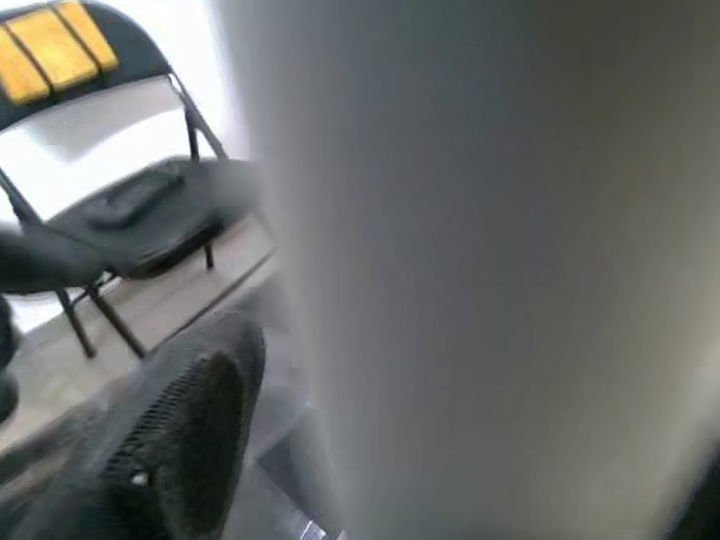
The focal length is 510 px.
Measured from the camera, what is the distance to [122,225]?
0.880 meters

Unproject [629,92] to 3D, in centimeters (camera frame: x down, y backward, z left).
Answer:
(-1.4, -3.9, -2.1)

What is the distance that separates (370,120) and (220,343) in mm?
50

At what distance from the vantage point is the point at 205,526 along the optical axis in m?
0.068

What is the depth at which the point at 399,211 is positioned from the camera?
0.149 feet

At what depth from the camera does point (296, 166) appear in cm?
4.7

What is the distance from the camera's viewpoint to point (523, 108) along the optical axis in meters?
0.040

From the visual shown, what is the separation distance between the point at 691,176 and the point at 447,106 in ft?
0.070

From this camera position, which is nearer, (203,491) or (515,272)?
(515,272)

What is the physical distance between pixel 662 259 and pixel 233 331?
6.2 cm

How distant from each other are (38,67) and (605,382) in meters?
1.124

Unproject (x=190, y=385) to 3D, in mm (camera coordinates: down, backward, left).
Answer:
(16, -72, 24)

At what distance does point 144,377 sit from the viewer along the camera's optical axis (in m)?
0.073

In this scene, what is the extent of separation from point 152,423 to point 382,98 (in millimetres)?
50

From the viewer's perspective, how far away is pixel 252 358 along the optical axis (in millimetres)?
84

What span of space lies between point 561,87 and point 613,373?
0.030 m

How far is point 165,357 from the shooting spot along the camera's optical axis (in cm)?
7.7

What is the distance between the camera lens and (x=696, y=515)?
0.065 m

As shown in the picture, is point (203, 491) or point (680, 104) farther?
point (203, 491)

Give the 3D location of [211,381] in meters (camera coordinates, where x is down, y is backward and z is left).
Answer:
(0.016, -0.076, 0.022)
